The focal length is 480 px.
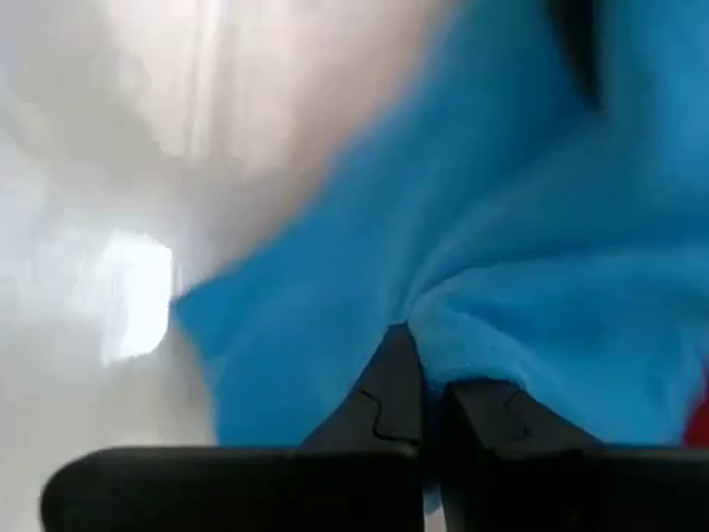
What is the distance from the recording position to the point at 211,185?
8.75 inches

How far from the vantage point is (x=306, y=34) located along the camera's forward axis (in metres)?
0.26

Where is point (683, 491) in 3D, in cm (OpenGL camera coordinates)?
(2.4, -1.6, -3.4)

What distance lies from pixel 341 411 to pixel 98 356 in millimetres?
154

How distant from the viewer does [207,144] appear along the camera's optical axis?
224 mm

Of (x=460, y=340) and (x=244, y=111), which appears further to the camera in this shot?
(x=244, y=111)

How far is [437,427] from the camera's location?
8.2 cm

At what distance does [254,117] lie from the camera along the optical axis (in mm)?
239

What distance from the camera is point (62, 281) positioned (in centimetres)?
18.6

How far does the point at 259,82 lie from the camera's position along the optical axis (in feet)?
0.80

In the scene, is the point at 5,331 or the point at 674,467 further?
the point at 5,331

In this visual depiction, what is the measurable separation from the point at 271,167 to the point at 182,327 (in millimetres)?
88

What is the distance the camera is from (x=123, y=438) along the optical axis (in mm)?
185

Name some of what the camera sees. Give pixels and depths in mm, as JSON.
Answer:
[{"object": "garment", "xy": [448, 328], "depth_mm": 98}]

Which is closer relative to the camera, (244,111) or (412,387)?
(412,387)

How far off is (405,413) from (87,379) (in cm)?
16.0

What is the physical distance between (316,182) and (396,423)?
200 mm

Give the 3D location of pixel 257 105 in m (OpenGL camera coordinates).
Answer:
(-0.048, 0.080, -0.240)
